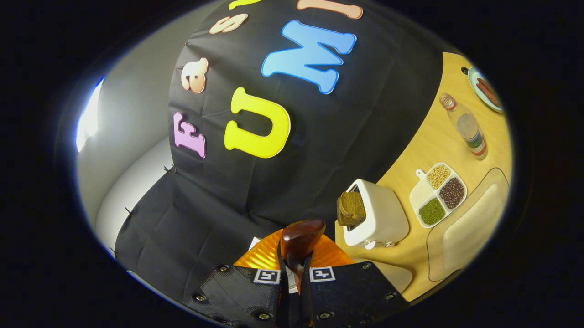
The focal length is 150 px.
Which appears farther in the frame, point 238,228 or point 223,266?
point 238,228

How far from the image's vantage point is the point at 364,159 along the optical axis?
1.902 ft

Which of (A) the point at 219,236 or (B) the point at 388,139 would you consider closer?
(B) the point at 388,139

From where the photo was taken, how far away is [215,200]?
84.7cm

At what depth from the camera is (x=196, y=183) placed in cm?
85.7

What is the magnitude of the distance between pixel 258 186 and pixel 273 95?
52.9 centimetres

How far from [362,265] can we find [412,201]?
0.418m

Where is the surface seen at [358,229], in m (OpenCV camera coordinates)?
(0.165, 0.185, 0.319)

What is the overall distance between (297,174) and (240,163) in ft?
1.009

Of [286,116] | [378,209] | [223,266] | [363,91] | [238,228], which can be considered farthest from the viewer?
[238,228]

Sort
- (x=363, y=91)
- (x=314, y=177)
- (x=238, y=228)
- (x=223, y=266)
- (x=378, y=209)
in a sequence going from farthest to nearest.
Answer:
(x=238, y=228) → (x=314, y=177) → (x=363, y=91) → (x=378, y=209) → (x=223, y=266)

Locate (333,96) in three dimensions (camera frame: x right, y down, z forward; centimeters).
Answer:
(14.3, -29.1, 46.9)

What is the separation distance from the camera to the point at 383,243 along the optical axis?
0.288 metres

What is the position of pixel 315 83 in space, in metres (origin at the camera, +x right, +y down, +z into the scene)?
(0.078, -0.342, 0.454)

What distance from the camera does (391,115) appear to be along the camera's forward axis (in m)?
0.441

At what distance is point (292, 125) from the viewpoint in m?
0.579

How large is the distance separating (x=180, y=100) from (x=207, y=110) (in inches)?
11.12

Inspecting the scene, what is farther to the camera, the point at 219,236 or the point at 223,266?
the point at 219,236

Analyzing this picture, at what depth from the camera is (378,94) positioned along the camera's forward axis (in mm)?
414

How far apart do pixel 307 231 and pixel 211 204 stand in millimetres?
986

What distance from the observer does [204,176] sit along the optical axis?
32.71 inches

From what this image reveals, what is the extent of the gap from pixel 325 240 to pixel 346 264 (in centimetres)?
3.4

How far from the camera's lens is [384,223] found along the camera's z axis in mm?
285
